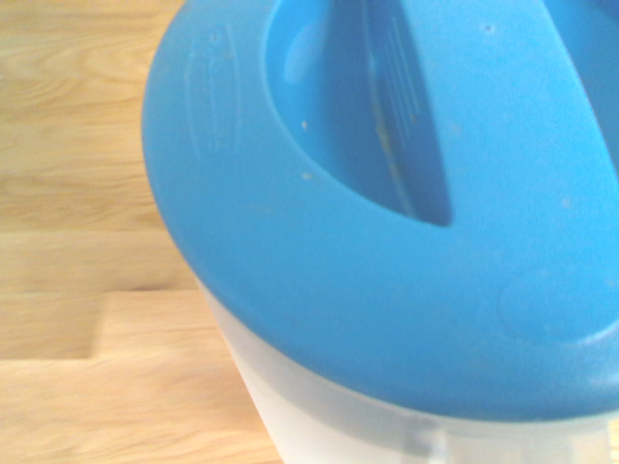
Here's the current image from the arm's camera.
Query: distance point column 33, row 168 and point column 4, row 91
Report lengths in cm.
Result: 8.8 cm
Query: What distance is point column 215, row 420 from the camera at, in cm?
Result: 39.6 cm
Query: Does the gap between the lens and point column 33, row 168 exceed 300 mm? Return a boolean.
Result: True
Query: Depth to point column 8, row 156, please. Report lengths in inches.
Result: 19.1 in
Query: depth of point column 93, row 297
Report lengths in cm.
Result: 43.6 cm
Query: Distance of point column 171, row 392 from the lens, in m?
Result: 0.404 m
